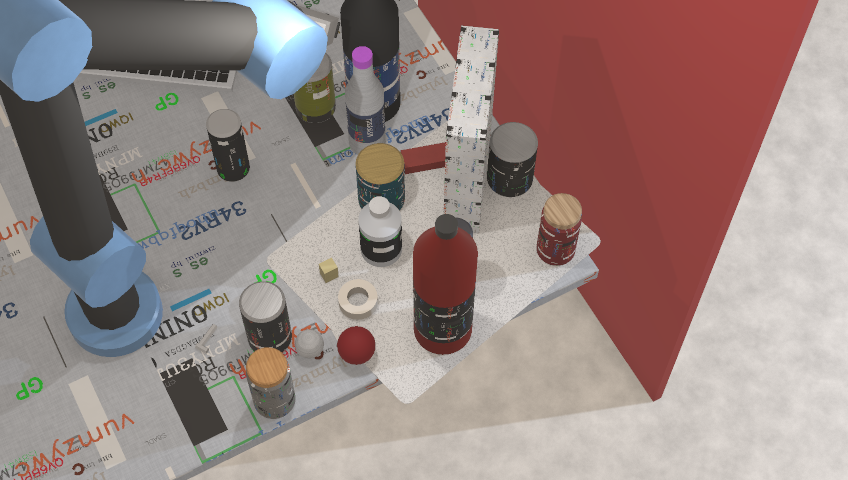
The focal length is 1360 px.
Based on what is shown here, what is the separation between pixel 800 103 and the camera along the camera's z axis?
3175 mm

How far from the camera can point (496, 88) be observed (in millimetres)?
2856

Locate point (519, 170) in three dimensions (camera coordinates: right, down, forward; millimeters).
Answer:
(147, -107, 2082)

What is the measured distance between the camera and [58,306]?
2.055 m

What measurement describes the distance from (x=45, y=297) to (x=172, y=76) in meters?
0.434

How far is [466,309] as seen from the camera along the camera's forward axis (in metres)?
1.916

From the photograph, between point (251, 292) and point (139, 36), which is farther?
point (251, 292)

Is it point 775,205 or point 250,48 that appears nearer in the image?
point 250,48

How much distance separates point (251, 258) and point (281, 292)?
0.183m

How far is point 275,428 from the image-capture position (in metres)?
1.961

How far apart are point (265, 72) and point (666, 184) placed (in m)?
0.896

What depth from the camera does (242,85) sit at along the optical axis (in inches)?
88.96

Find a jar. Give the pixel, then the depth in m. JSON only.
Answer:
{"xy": [559, 229], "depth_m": 1.997}

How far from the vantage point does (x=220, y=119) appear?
6.769ft

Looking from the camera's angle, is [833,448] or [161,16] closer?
[161,16]

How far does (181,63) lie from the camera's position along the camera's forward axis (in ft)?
5.235

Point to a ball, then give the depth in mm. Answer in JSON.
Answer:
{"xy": [356, 345], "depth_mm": 1965}

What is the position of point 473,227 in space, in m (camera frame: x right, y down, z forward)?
(0.077, -0.019, 2.105)

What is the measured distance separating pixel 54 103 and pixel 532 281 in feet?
2.701
